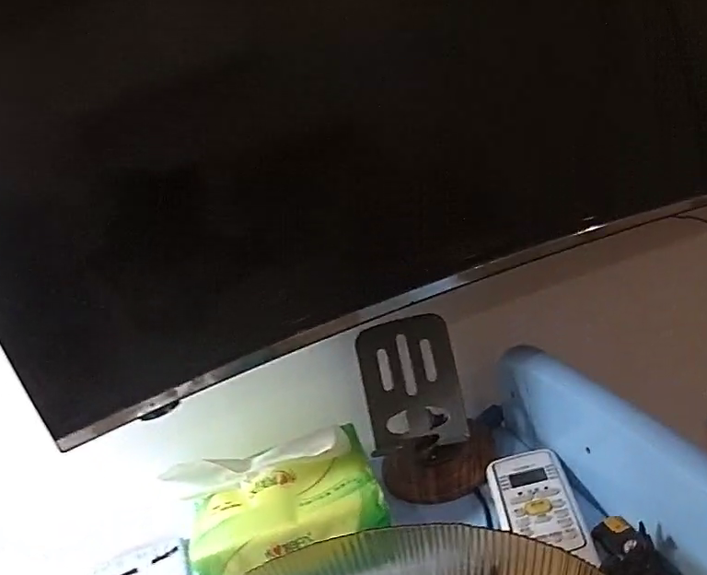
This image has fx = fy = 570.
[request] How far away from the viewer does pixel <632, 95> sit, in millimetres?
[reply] That's 370 mm.
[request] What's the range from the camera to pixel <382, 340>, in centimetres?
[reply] About 41.8 cm.
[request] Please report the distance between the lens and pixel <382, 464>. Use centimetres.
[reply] The camera is 43.4 cm from pixel <382, 464>.
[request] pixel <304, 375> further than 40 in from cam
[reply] no
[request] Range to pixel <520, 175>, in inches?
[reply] Depth: 13.8 in.
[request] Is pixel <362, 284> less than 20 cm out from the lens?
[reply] no
